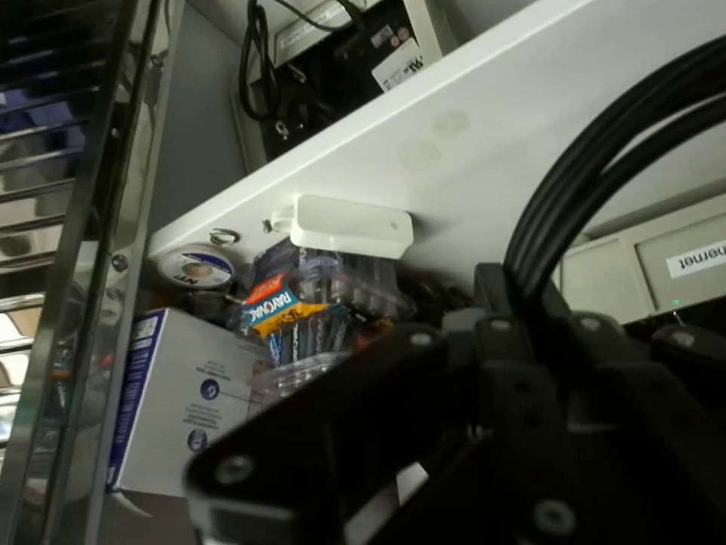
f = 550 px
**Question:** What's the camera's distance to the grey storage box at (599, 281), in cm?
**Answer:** 31 cm

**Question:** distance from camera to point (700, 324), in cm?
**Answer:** 31 cm

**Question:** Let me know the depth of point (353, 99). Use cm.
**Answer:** 47 cm

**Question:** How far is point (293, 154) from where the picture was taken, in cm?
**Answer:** 32 cm

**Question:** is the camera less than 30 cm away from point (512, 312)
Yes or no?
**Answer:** Yes

